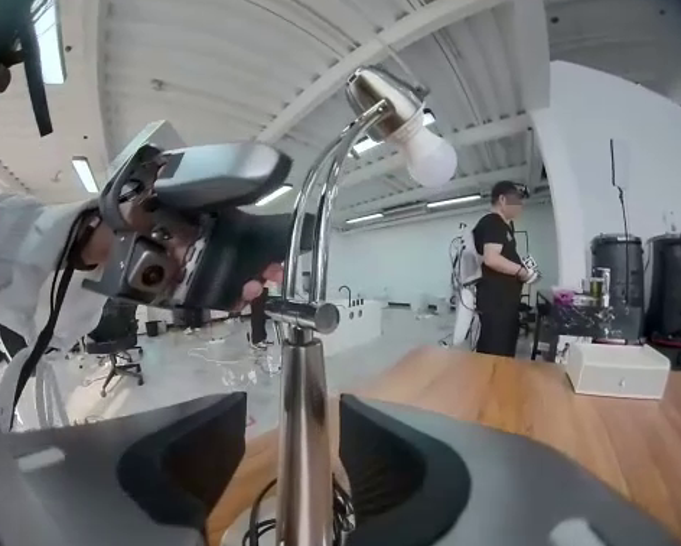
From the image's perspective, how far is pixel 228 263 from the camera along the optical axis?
0.148 m

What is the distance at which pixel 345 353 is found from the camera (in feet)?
9.720

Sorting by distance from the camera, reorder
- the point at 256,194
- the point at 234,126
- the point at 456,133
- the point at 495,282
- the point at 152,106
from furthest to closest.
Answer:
1. the point at 456,133
2. the point at 234,126
3. the point at 152,106
4. the point at 495,282
5. the point at 256,194

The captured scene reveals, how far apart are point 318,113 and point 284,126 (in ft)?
1.625

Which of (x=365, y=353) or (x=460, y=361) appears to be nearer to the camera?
(x=460, y=361)

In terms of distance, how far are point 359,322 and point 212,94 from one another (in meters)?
3.565

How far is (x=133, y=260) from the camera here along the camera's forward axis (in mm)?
102

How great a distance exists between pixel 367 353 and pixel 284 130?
122.25 inches

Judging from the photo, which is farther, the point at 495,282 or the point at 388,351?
the point at 388,351

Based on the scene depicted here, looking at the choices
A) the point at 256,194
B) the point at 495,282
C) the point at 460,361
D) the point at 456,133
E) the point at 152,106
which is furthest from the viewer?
the point at 456,133

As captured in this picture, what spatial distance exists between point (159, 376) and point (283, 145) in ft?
11.932

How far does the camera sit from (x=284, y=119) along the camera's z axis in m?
2.224

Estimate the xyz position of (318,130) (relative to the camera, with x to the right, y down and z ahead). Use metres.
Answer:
(-0.241, -2.009, 2.813)

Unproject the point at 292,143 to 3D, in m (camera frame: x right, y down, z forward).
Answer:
(-0.662, -1.986, 3.036)

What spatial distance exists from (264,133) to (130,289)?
3167 millimetres

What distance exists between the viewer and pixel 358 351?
119.22 inches

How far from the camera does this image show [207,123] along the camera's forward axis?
2.176 meters

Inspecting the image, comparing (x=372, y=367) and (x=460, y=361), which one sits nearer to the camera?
(x=460, y=361)

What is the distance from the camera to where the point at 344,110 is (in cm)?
245.0

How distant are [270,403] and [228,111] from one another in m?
3.259

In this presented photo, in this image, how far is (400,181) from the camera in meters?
4.762

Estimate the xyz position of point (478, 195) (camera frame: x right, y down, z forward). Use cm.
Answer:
(321.4, -177.5, 473.7)

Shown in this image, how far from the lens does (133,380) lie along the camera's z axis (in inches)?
61.76
